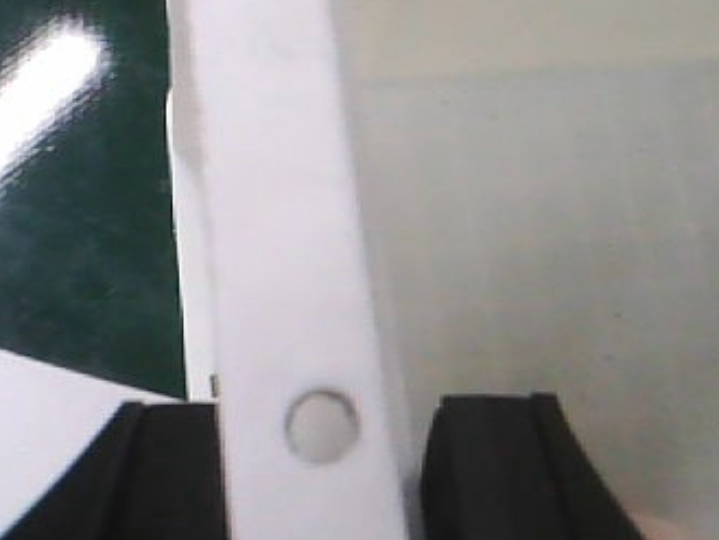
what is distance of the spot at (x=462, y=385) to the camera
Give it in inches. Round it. 13 inches.
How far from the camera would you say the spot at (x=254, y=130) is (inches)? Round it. 4 inches.
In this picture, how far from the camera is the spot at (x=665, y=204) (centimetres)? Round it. 36 centimetres.
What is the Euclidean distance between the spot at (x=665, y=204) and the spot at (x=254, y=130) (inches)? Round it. 11 inches.
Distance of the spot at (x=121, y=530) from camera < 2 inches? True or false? False.
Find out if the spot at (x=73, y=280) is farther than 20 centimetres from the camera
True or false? True.
